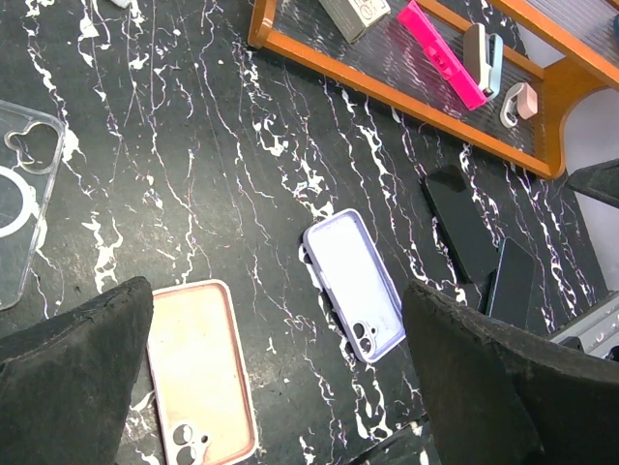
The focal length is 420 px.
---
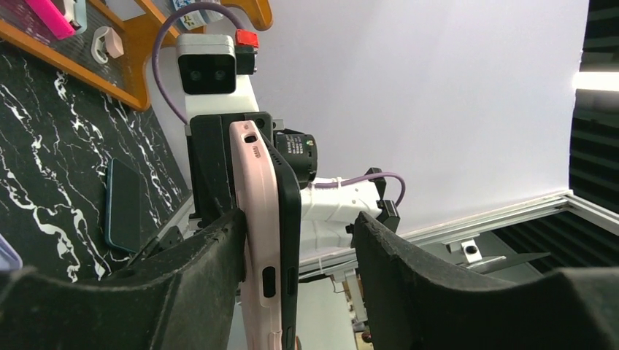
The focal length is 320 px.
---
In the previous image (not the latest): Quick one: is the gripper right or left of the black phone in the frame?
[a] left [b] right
a
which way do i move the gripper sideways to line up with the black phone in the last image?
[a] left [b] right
a
